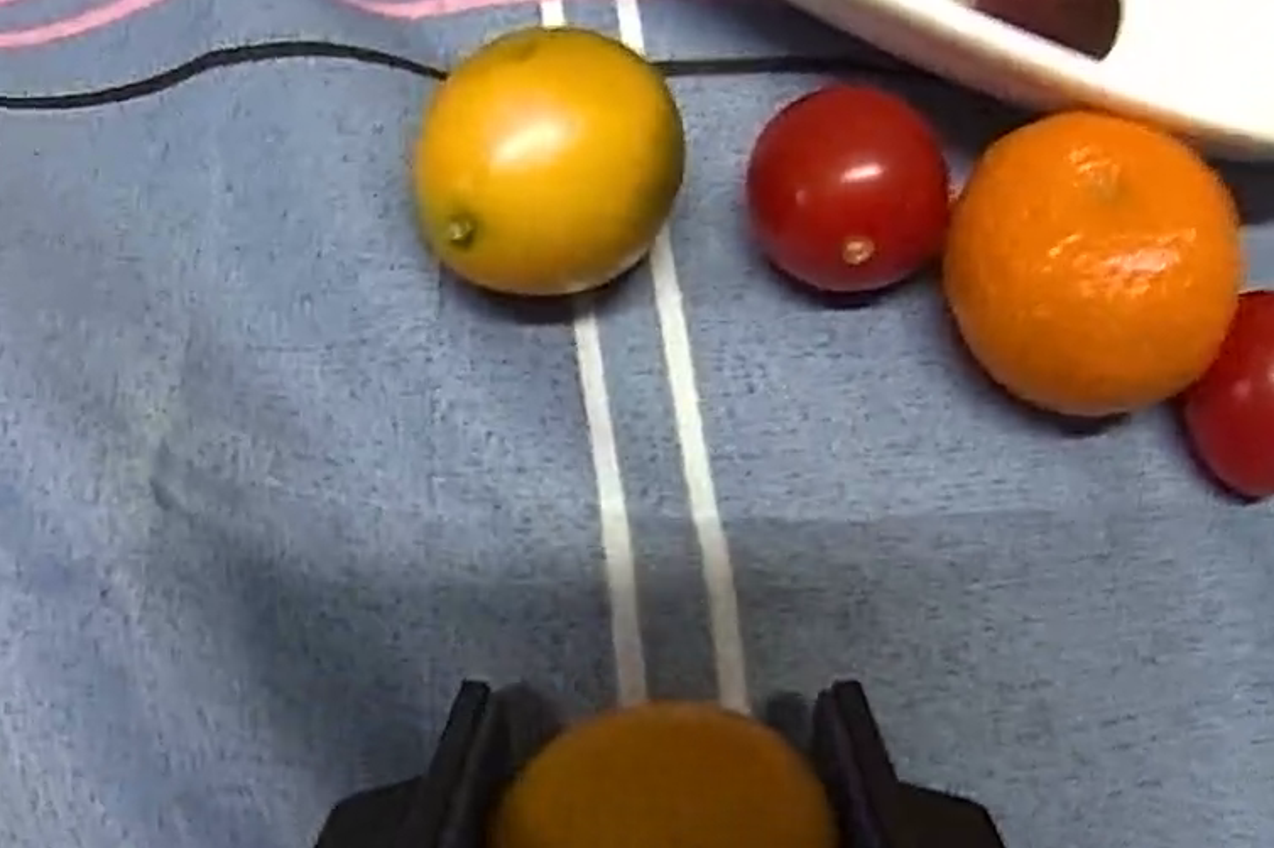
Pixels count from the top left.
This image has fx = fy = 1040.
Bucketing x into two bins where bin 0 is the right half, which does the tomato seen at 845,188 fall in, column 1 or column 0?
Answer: column 0
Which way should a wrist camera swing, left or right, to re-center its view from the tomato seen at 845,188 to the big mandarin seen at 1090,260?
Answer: right
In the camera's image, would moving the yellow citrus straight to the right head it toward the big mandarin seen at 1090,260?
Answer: yes
